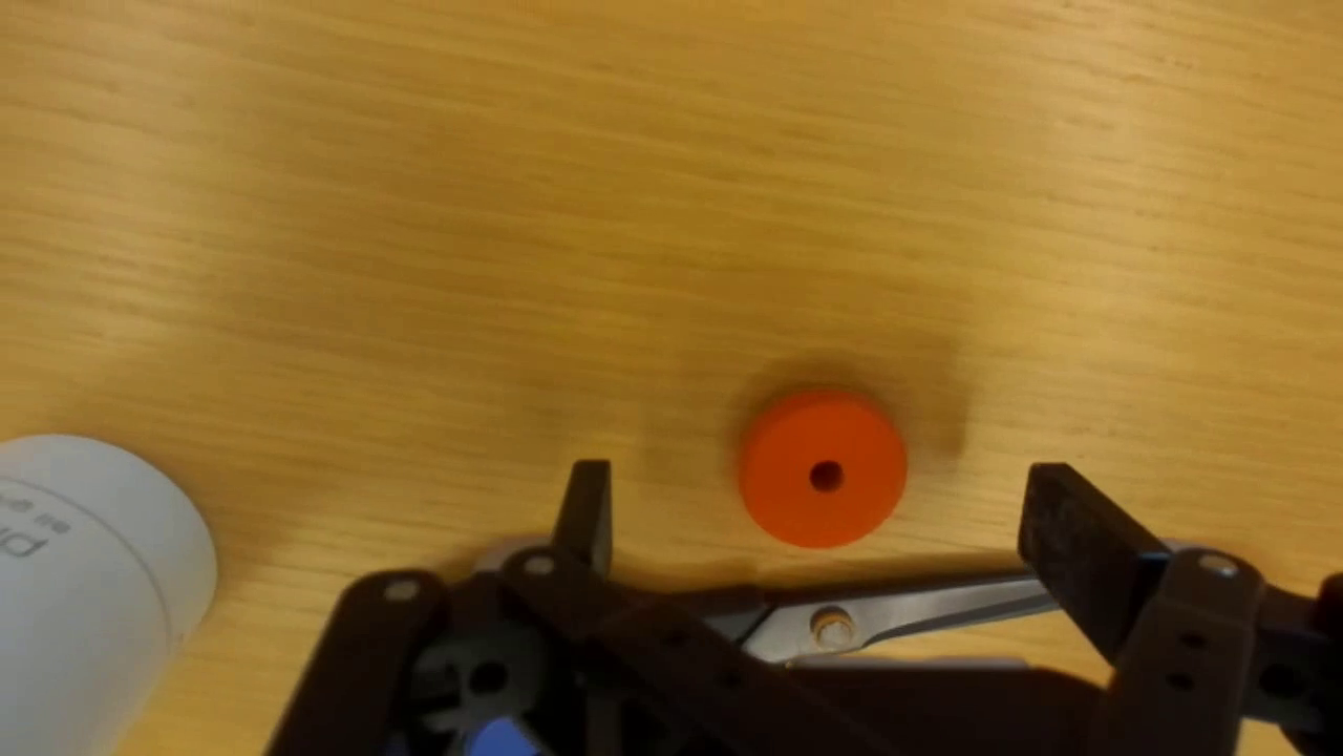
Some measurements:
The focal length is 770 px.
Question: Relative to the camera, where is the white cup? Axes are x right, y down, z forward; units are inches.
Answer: -4.2, 1.4, 5.8

